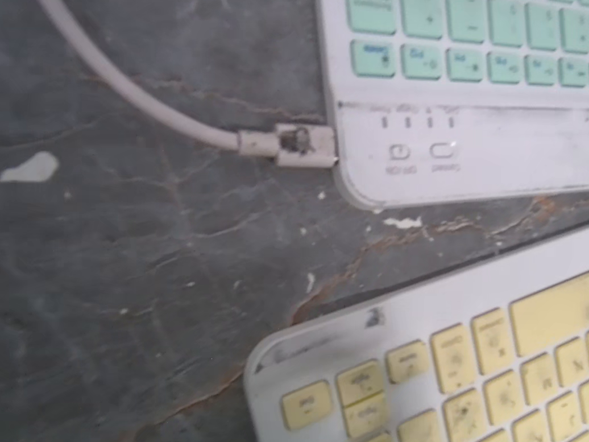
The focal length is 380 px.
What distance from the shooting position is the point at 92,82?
9.9 cm

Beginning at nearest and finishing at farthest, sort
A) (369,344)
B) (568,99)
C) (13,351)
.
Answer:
(13,351) → (369,344) → (568,99)

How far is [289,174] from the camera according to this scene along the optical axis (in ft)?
0.364

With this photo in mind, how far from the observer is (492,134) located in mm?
124

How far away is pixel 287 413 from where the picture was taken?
102 mm

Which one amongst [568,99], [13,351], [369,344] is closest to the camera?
[13,351]

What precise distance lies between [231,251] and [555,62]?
13.2cm

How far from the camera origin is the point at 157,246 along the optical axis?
0.328ft

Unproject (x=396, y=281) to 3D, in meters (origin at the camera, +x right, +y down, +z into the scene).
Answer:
(0.033, 0.018, 0.117)

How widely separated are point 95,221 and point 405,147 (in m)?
0.086

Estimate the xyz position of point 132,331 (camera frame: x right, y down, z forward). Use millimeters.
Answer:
(-40, 26, 97)

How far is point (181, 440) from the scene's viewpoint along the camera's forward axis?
97 mm

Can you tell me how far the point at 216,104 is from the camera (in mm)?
107

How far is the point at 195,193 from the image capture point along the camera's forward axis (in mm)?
103

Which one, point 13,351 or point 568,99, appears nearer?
point 13,351

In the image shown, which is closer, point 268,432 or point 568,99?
point 268,432

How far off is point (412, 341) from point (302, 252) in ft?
0.144

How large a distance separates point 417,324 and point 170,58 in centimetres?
9.8

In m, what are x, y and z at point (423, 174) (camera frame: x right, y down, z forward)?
(0.040, -0.013, 0.116)

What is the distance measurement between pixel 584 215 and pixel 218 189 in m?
0.138

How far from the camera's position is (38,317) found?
0.302ft

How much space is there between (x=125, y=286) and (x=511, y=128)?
0.128 metres
